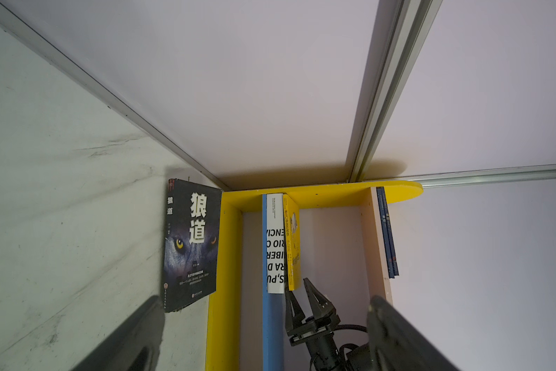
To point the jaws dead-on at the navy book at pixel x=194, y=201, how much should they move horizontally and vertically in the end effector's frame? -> 14.0 cm to the left; 16.5 cm down.
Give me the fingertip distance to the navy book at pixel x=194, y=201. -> ~39.9 cm.
